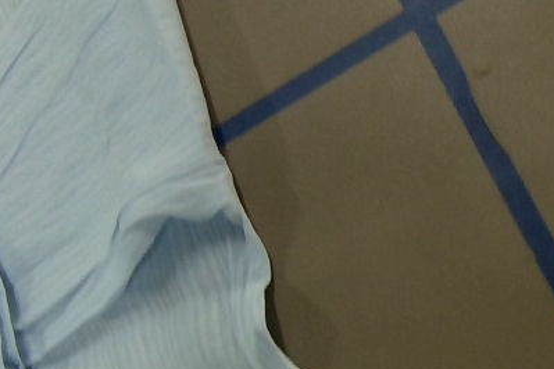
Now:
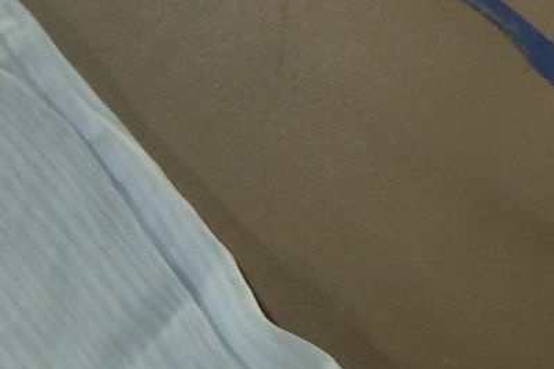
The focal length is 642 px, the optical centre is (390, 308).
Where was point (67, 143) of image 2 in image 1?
out of view
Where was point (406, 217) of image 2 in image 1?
out of view
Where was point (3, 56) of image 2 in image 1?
out of view
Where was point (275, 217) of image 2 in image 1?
out of view
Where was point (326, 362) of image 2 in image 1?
out of view
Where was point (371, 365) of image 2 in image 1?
out of view
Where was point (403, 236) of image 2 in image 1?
out of view
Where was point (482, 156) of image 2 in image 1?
out of view
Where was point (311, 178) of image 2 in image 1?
out of view
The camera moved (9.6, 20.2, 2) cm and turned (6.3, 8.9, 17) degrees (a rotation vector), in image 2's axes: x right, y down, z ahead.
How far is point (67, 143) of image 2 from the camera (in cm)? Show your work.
Same point in image 1: out of view, so can't triangulate
Estimated depth ≈ 21.5 cm
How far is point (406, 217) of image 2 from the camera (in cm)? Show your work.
Same point in image 1: out of view, so can't triangulate
Estimated depth ≈ 19.8 cm
